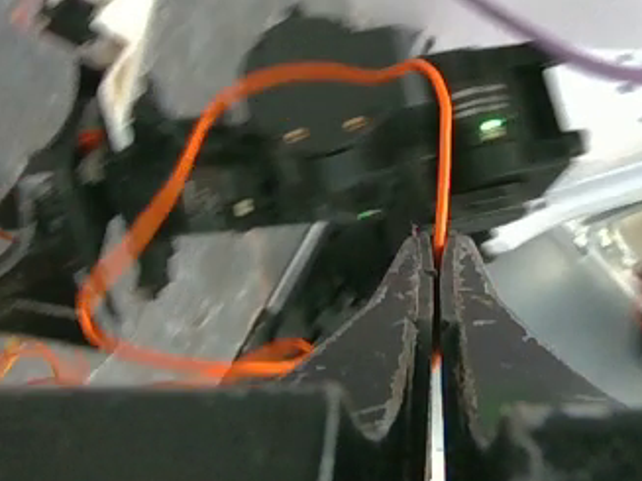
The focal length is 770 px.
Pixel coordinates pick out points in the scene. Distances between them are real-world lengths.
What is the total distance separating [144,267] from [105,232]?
32 millimetres

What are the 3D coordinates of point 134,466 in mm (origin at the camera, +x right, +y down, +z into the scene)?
(-8, 9, 35)

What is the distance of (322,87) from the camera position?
284 millimetres

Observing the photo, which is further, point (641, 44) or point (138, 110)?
point (641, 44)

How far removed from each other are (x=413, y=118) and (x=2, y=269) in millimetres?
187

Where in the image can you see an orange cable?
(311, 71)

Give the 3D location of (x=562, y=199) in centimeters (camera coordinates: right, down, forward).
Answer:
(15.1, -2.5, 46.8)

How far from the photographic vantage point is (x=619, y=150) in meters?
0.35

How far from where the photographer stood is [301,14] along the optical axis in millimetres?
291

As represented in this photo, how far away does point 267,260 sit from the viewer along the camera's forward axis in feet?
1.92

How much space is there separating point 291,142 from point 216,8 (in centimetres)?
38.7

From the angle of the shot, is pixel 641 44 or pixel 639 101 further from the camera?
pixel 641 44

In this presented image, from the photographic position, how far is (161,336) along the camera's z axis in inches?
20.26

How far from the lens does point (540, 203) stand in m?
0.47

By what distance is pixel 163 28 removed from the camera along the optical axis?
1.936 ft

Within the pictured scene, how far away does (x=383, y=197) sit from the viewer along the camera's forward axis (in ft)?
1.13

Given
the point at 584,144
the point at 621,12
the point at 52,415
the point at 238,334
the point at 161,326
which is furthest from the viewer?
the point at 621,12

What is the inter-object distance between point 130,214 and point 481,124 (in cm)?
15.8
